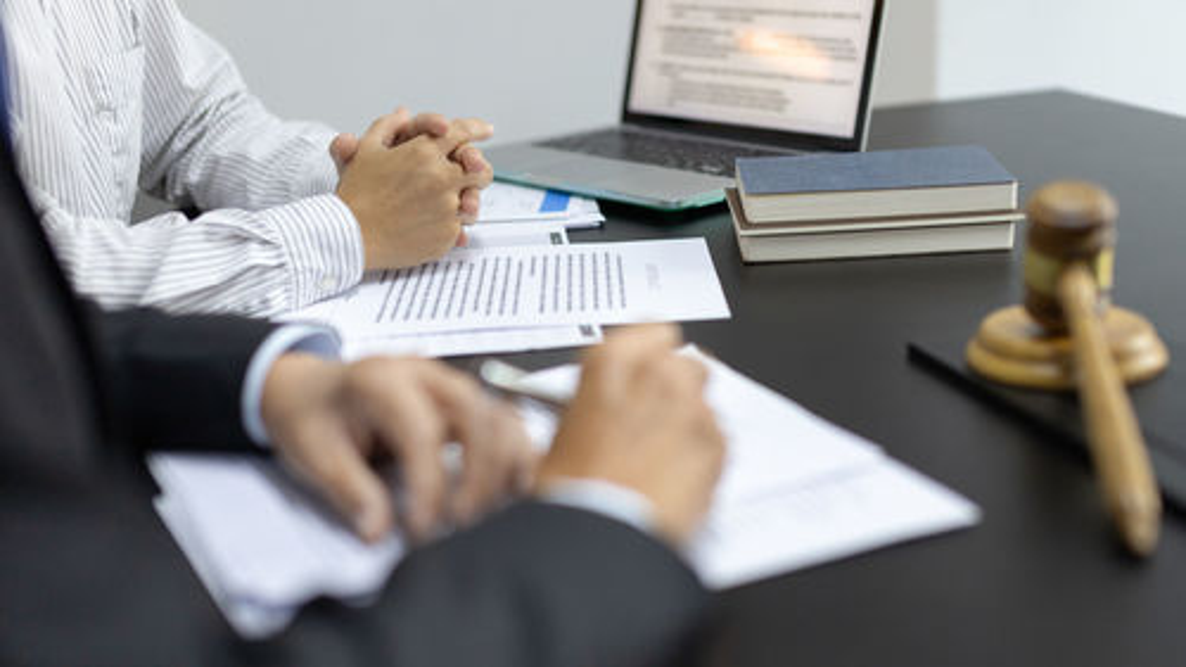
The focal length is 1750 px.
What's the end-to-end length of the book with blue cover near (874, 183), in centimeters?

My estimate is 19.4 cm.

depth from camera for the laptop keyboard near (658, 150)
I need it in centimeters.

Around 154.7 cm.

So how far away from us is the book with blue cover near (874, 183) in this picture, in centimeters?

Roughly 121.0 cm from the viewpoint.

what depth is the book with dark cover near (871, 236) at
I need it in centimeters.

The camera is 123.6 cm from the book with dark cover near (871, 236).

